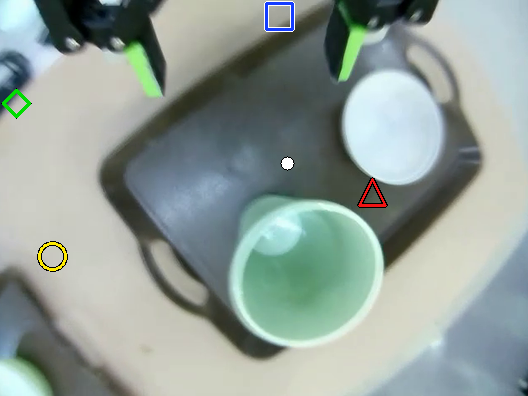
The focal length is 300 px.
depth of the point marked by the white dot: 0.310 m.
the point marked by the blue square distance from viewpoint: 0.301 m.
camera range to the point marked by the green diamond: 0.308 m.
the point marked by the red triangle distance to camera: 0.313 m.
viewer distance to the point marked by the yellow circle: 0.326 m.
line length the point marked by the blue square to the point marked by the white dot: 0.171 m.
